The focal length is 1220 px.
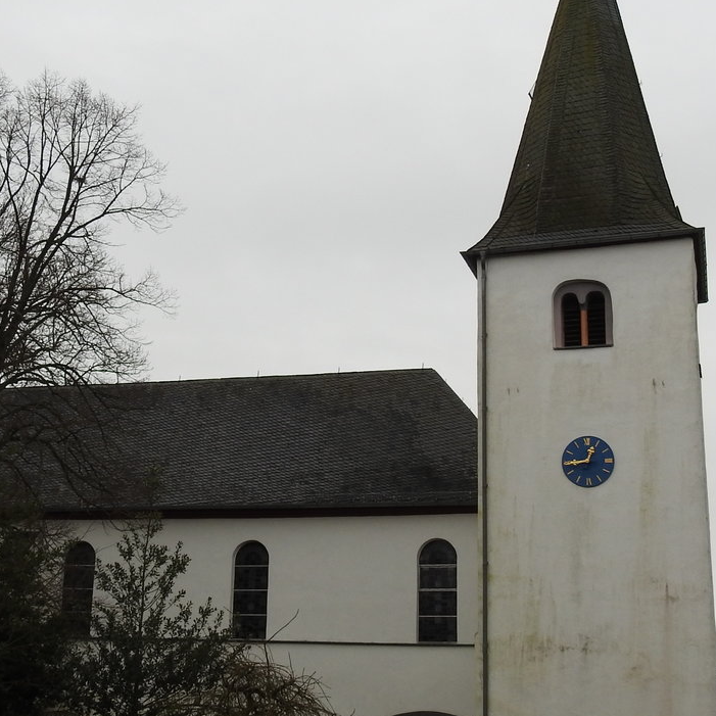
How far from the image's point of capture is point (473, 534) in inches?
878

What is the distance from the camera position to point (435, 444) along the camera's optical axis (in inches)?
953

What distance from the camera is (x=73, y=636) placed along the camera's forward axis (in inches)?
515

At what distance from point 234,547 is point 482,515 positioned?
549cm

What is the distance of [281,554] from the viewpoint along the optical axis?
23.4 m

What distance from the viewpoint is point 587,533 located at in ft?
66.6

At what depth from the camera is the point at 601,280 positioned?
21.8 meters

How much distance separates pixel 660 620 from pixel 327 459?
771 cm

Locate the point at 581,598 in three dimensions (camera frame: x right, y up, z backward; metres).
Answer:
(3.62, -3.90, -20.00)

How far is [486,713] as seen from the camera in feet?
64.9

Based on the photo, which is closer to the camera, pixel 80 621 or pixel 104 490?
pixel 80 621

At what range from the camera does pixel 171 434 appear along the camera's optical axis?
26645mm

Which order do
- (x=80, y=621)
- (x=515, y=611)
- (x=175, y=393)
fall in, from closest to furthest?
(x=80, y=621), (x=515, y=611), (x=175, y=393)

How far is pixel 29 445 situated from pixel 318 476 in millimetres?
5884

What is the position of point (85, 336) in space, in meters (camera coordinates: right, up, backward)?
(-4.81, 0.38, -21.20)

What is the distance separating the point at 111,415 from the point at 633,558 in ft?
37.5

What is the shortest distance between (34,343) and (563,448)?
9182mm

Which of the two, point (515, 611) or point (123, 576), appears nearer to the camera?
point (123, 576)

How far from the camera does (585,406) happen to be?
20999mm

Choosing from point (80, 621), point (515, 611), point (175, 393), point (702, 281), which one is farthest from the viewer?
point (175, 393)

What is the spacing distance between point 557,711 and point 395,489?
5423 millimetres

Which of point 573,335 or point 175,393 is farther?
point 175,393

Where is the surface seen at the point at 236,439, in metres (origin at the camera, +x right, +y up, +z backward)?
(-2.61, -1.76, -25.96)
